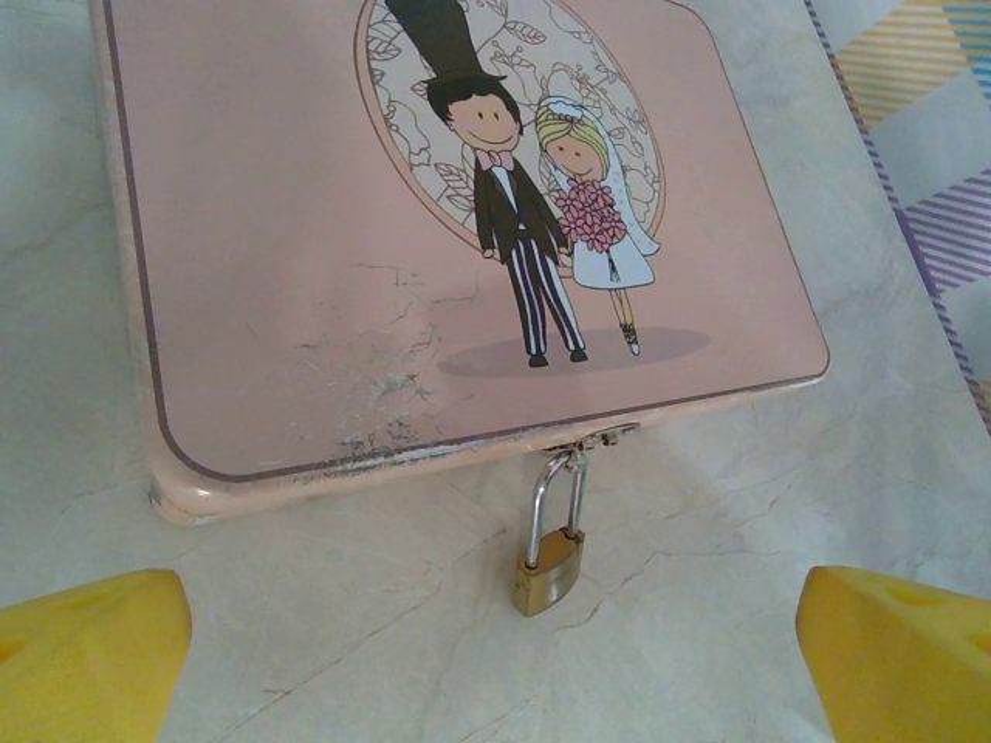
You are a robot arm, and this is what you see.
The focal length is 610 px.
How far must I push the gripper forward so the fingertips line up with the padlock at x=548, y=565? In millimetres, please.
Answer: 101 millimetres
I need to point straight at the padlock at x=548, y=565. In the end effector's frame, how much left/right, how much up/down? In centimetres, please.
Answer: right: 2.2 centimetres, then down: 8.8 centimetres
